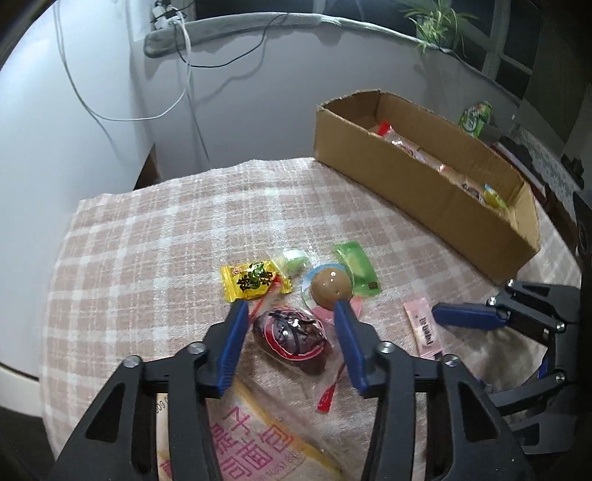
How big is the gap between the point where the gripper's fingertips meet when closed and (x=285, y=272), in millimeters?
29

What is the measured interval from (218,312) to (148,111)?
59.4 cm

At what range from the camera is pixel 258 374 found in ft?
0.395

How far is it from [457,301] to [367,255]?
0.091m

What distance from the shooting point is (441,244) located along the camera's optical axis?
182 mm

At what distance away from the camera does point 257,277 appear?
0.147 m

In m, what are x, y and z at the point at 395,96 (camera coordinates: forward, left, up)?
(0.255, -0.151, 0.219)

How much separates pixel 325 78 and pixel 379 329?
61.1 centimetres

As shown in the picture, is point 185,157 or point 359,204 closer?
point 359,204

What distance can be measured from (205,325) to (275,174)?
0.510 feet

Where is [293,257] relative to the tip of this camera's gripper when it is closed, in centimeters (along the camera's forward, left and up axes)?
(2.7, -0.1, 2.7)

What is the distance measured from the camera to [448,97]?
0.548m

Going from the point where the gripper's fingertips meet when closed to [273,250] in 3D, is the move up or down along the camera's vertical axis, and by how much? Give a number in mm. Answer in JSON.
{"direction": "up", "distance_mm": 32}

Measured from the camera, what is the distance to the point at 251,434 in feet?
0.271

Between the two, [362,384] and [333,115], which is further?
[333,115]

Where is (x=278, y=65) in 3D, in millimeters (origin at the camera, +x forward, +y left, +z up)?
(435, 33, 450)

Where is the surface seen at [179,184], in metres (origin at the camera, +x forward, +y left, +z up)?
(0.208, 0.116, 0.064)

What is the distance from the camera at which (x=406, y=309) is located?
146 mm

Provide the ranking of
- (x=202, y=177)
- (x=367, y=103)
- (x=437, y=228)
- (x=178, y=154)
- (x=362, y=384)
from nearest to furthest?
(x=362, y=384) < (x=437, y=228) < (x=202, y=177) < (x=367, y=103) < (x=178, y=154)

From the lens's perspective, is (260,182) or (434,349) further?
(260,182)

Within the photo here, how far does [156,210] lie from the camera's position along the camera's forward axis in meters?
0.190

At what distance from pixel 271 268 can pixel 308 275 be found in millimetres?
26

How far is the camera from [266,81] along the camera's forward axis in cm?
46.6

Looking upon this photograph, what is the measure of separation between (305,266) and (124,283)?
146mm

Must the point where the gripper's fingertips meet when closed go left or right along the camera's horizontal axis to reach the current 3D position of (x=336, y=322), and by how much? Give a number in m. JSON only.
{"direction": "right", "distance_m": 0.023}

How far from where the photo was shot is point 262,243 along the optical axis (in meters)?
0.173

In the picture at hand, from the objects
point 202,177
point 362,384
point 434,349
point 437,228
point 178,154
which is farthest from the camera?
point 178,154
